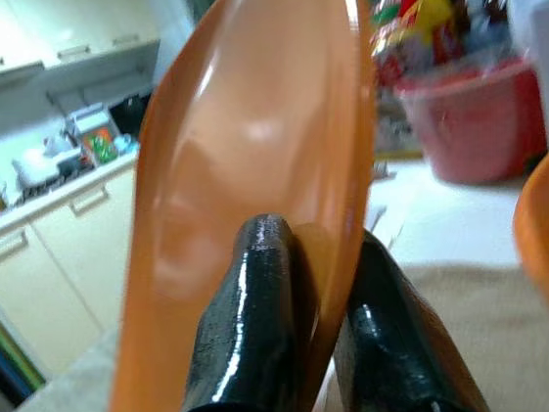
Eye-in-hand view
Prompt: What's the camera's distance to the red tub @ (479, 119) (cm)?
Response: 27.7

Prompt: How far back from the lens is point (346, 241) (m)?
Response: 0.067

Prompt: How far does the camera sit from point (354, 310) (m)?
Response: 0.063

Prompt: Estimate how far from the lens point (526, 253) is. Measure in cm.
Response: 15.7

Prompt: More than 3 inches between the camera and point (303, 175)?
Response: Yep.

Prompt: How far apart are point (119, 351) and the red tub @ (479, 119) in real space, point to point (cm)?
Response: 27.0

